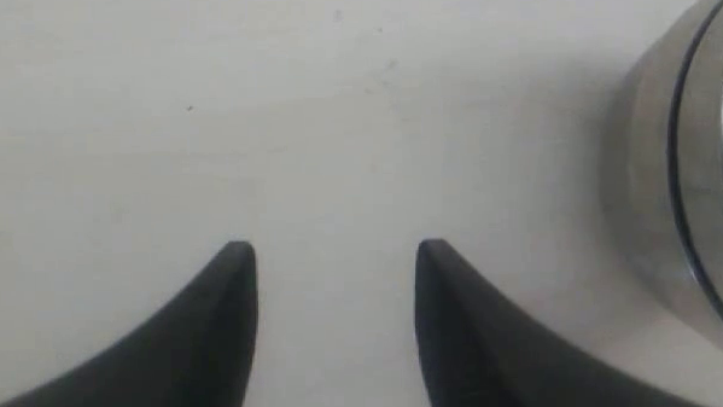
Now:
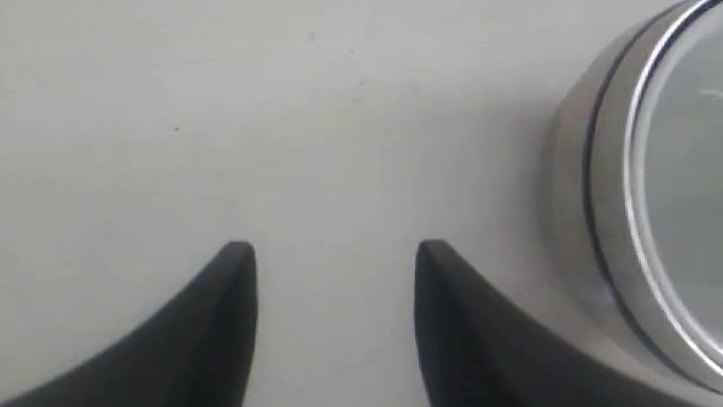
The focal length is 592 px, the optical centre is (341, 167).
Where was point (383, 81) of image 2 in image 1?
[415, 57]
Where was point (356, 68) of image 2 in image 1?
[386, 42]
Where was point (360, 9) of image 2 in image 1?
out of view
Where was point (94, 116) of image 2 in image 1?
[101, 84]
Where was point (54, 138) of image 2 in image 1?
[57, 106]
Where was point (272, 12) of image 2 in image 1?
out of view
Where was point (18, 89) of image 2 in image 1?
[18, 51]
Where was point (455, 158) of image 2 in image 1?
[490, 145]
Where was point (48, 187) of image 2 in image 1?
[49, 160]
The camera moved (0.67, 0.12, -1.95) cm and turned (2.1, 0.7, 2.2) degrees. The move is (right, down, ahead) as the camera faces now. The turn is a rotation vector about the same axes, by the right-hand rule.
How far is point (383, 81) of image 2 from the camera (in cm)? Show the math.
Same point in image 1: (415, 57)
Lens distortion: small
Corrected for the turn = (415, 57) rotated by (-2.1, -0.7, -2.2) degrees = (403, 77)
Disparity in x = 403 - 383 = 20 px
Pixels from centre = 403 - 341 = 62 px
Depth = (focal length × move right - pixels from centre × move ahead) / disparity = (592 × 0.67 - 62 × (-1.95)) / 20 = (396.64 - (-120.9)) / 20 = 517.54 / 20 = 25.9 cm
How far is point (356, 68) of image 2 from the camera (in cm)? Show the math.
Same point in image 1: (386, 42)
Lens distortion: small
Corrected for the turn = (386, 42) rotated by (-2.1, -0.7, -2.2) degrees = (374, 63)
Disparity in x = 374 - 356 = 18 px
Pixels from centre = 374 - 341 = 33 px
Depth = (focal length × move right - pixels from centre × move ahead) / disparity = (592 × 0.67 - 33 × (-1.95)) / 18 = (396.64 - (-64.35)) / 18 = 460.99 / 18 = 25.6 cm
